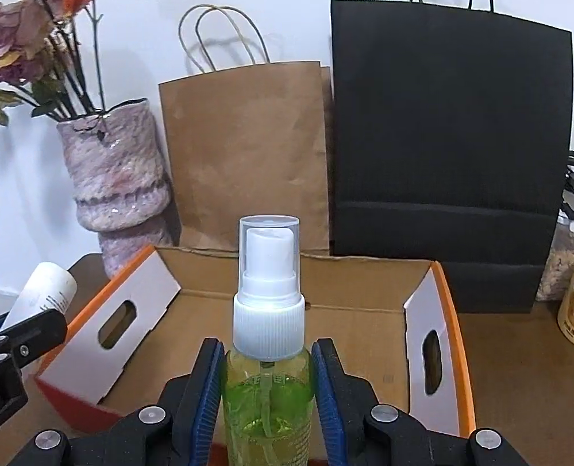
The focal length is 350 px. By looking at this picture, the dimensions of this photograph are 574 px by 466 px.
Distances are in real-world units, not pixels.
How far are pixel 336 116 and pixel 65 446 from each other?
0.32 m

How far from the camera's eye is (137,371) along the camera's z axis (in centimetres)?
30.8

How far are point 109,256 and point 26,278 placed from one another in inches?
17.33

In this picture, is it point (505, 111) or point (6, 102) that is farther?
point (6, 102)

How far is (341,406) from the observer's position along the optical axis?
7.6 cm

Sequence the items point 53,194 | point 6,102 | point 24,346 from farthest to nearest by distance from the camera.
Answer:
point 53,194 > point 6,102 > point 24,346

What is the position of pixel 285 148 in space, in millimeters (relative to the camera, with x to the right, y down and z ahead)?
(-1, -92, 377)

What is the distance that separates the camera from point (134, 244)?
1.394 feet

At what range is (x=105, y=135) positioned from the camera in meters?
0.34

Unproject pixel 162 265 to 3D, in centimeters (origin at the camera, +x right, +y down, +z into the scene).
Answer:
(-15.0, 3.8, 40.6)

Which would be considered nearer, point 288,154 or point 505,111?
point 505,111

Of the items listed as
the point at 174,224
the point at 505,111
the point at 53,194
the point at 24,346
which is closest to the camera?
the point at 24,346

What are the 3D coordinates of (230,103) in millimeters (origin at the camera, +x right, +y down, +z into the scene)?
(-62, -146, 373)

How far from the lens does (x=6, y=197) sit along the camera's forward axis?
22.09 inches

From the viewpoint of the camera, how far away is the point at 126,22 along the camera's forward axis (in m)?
0.39

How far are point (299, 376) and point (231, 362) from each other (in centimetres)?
2.1

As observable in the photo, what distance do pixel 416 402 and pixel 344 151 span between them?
0.759 ft

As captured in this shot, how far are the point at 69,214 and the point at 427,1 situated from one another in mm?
644

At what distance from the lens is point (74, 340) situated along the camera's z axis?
0.864 feet

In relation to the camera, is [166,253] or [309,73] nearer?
[309,73]

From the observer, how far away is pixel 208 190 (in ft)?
1.38

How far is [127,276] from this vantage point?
35.1 cm

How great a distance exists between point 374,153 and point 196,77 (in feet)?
0.72
